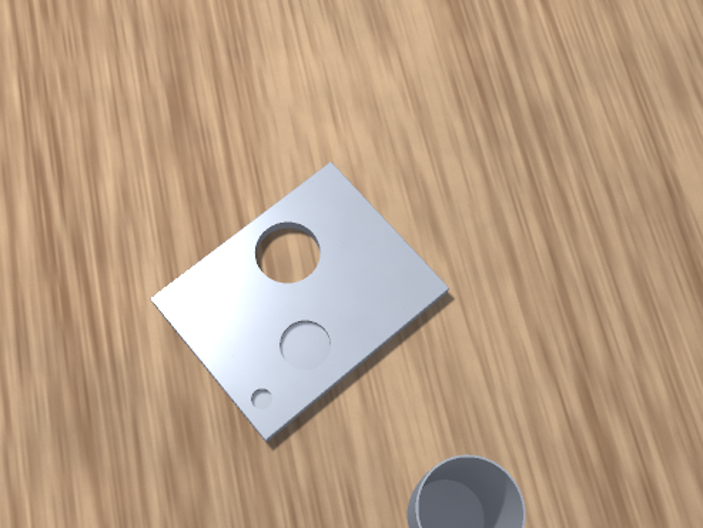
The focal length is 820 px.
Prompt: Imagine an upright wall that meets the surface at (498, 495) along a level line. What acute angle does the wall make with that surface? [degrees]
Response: 3

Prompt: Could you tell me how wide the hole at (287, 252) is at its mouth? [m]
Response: 0.041

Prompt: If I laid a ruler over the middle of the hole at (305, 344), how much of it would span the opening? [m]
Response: 0.031

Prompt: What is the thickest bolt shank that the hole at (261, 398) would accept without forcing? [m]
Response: 0.012

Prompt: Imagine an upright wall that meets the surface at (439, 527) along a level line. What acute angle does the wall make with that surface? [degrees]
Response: 90

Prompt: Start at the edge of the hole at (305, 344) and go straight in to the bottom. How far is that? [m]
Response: 0.003

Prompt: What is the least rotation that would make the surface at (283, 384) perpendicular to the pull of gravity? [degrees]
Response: 0

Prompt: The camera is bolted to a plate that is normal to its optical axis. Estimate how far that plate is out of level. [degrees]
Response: 20

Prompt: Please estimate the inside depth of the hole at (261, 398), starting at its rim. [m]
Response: 0.004

